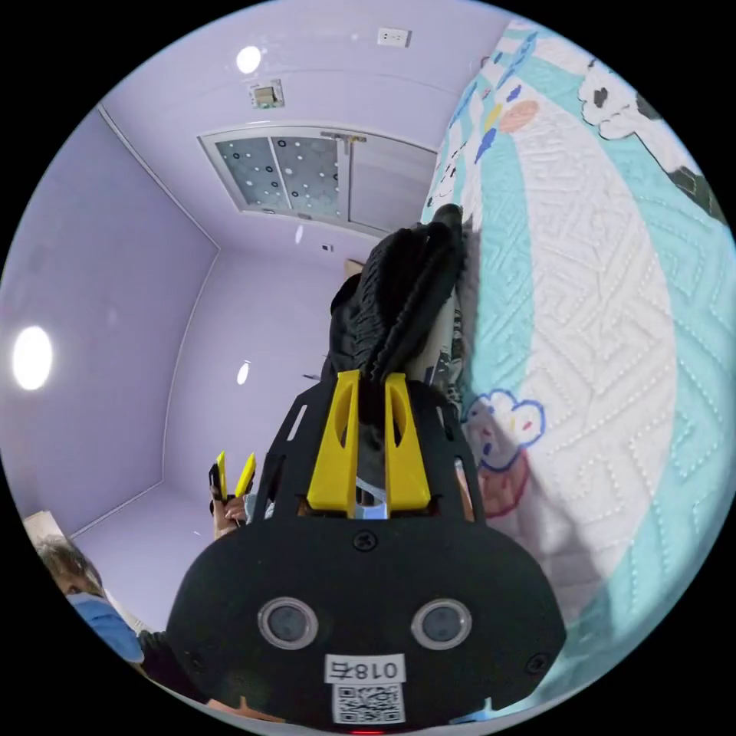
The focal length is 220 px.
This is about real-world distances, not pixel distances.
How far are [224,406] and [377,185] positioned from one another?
2497 millimetres

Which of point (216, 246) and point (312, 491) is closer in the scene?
point (312, 491)

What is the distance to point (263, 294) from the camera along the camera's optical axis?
2155 millimetres

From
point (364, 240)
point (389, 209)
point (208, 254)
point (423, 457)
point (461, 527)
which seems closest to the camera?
point (461, 527)

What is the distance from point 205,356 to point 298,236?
167.4 centimetres

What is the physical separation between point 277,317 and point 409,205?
67.57 inches

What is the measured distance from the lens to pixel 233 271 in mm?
2103

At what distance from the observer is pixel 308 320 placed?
221.1 cm

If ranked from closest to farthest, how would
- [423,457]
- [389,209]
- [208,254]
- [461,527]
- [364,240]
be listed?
[461,527] → [423,457] → [389,209] → [364,240] → [208,254]

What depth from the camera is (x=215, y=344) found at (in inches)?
82.50

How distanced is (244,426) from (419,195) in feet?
8.51

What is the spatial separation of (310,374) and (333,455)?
2238 mm

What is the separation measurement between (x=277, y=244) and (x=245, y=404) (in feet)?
5.68

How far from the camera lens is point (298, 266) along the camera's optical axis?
2.18 m

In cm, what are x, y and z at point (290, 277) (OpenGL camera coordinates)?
(-90.0, 110.4, -217.8)

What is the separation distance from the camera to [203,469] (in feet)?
6.70

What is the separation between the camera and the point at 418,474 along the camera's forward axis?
0.222ft

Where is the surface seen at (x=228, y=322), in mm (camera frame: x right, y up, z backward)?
(-1612, 612, -2114)

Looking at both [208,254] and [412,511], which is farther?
[208,254]

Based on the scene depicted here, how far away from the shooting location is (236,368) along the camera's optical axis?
2.13 meters

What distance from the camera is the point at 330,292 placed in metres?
2.23

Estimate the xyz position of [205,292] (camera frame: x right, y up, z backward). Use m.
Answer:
(-1.998, 1.014, -2.065)

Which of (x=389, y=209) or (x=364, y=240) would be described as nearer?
(x=389, y=209)
